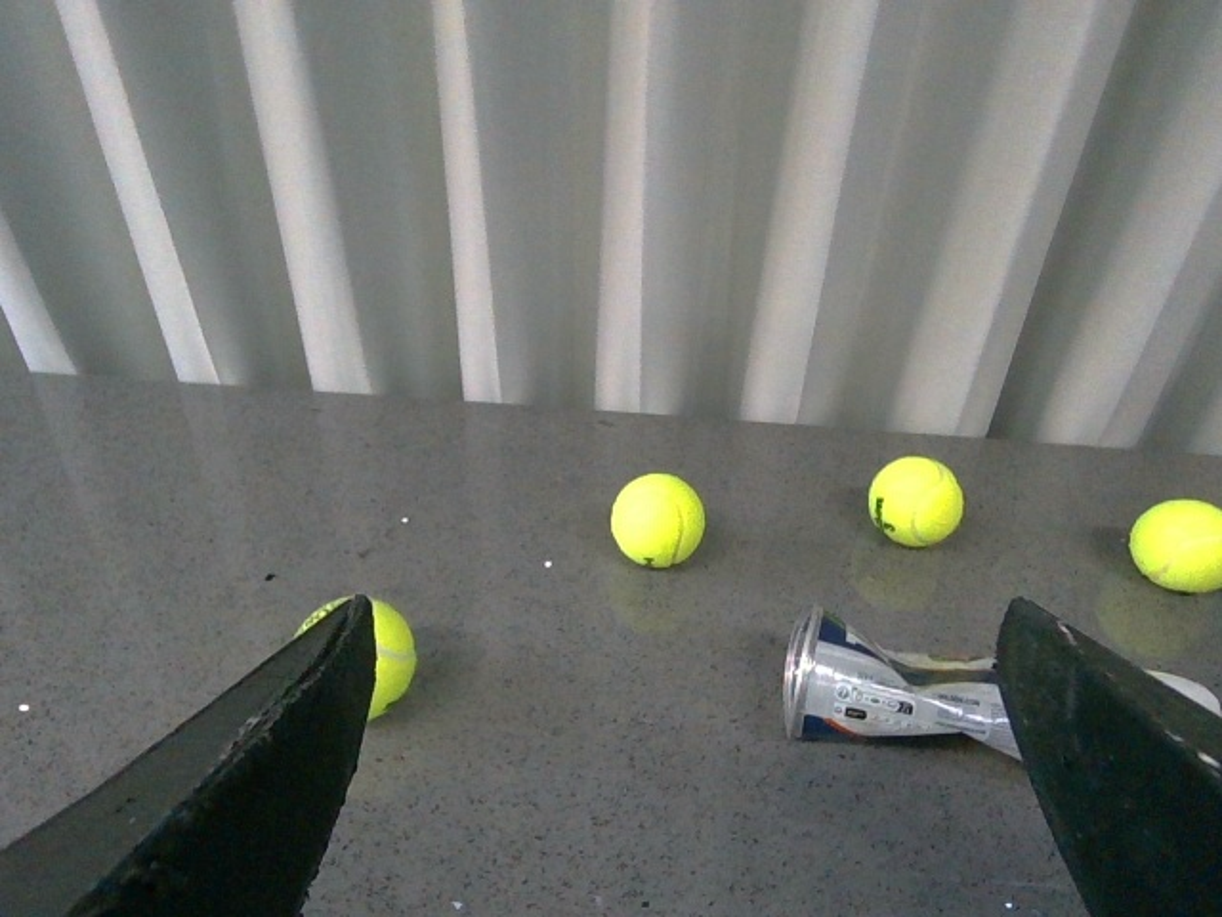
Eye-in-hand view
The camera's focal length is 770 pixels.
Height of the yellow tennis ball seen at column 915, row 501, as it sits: 2.5 inches
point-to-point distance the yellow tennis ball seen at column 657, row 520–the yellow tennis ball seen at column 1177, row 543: 14.8 inches
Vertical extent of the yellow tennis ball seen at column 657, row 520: 2.5 inches
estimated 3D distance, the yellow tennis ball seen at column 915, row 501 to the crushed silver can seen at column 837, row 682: 8.9 inches
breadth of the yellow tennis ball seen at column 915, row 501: 2.6 inches
